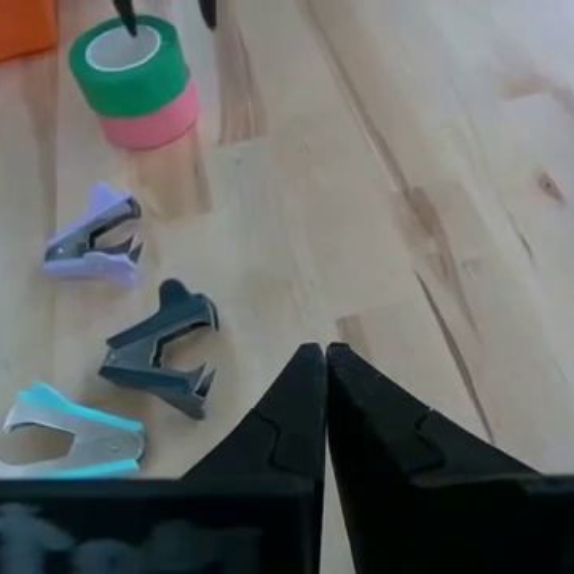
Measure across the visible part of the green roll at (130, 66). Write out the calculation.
True size: about 5.8 cm
Opposite edges: (79, 83), (180, 51)
Apparent size = sqrt((180 - 79)^2 + (83 - 51)^2) = 106 px
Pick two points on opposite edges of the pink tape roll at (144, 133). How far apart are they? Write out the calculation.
True size: about 5.6 cm
Opposite edges: (110, 140), (197, 103)
Apparent size = sqrt((197 - 110)^2 + (140 - 103)^2) = 95 px
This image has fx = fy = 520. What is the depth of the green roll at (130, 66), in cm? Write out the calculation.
Depth = focal length * true size / apparent size = 520 * 5.8 / 106 = 28.5 cm
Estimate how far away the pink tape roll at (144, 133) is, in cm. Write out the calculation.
Depth = focal length * true size / apparent size = 520 * 5.6 / 95 = 30.7 cm
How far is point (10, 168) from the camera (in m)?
0.314
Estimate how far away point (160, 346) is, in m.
0.226
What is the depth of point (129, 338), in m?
0.227
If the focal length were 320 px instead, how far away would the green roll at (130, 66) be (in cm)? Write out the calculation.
Depth = focal length * true size / apparent size = 320 * 5.8 / 106 = 17.5 cm
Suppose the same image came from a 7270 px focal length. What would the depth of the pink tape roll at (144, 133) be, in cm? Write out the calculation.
Depth = focal length * true size / apparent size = 7270 * 5.6 / 95 = 428.5 cm
